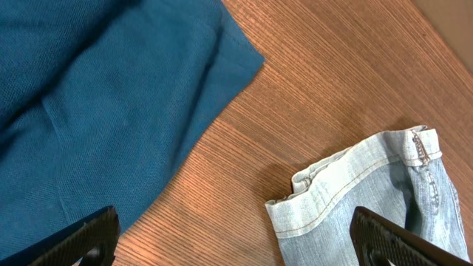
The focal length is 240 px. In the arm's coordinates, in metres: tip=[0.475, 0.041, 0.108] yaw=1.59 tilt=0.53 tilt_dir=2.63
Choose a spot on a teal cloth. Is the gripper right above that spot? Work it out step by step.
Teal cloth: pixel (126, 70)
Where the gripper would land: (195, 171)
Gap right in the image ≈ -0.054 m
Gap up in the image ≈ 0.079 m
Image right, in the arm's axes = (cos(yaw), sin(yaw)) = (cos(1.59), sin(1.59)) = (-0.019, 1.000)
Image up, in the arm's axes = (-sin(yaw), cos(yaw)) = (-1.000, -0.019)
Move = gap right × image right + gap up × image up = -0.054 × (-0.019, 1.000) + 0.079 × (-1.000, -0.019) = (-0.078, -0.056) m
New position = tip + move = (0.475, 0.041) + (-0.078, -0.056) = (0.397, -0.015) m
Distance to move = √((-0.078)² + (-0.056)²) = 0.096 m
Lined up (within 0.02 m)? 0.096 ≥ 0.02, so no
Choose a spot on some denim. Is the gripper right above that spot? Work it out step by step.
Denim: pixel (385, 176)
Where the gripper would land: (195, 171)
Gap right in the image ≈ 0.202 m
Gap up in the image ≈ -0.010 m
Image right, in the arm's axes = (cos(yaw), sin(yaw)) = (cos(1.59), sin(1.59)) = (-0.019, 1.000)
Image up, in the arm's axes = (-sin(yaw), cos(yaw)) = (-1.000, -0.019)
Move = gap right × image right + gap up × image up = 0.202 × (-0.019, 1.000) + (-0.010) × (-1.000, -0.019) = (0.006, 0.202) m
New position = tip + move = (0.475, 0.041) + (0.006, 0.202) = (0.481, 0.243) m
Distance to move = √(0.006² + 0.202²) = 0.202 m
Lined up (within 0.02 m)? 0.202 ≥ 0.02, so no
